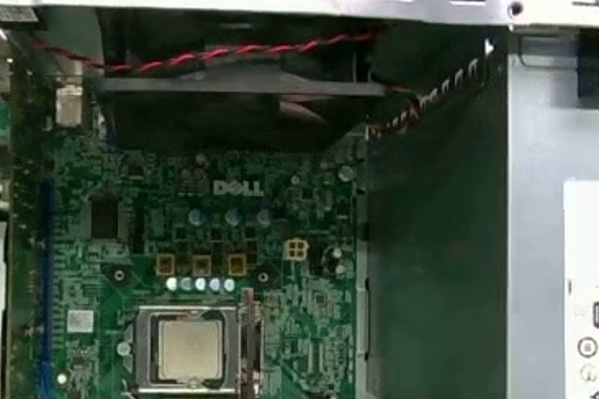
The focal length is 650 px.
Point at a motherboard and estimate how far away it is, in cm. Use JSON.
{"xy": [84, 285], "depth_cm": 33.7}
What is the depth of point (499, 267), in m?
0.21
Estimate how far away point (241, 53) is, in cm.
19.5
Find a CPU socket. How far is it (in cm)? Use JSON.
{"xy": [185, 344], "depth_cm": 33.4}
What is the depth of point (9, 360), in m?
0.26
